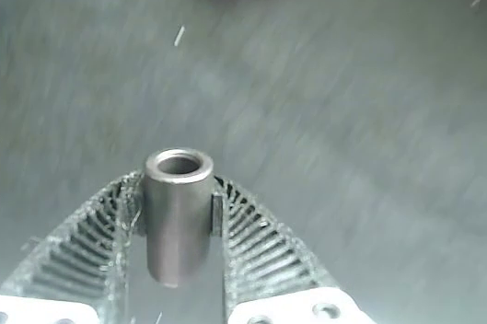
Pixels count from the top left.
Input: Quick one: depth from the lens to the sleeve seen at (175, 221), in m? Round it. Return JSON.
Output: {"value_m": 0.12}
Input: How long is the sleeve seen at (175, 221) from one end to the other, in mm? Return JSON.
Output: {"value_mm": 42}
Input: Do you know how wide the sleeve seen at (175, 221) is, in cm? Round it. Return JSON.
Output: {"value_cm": 2}
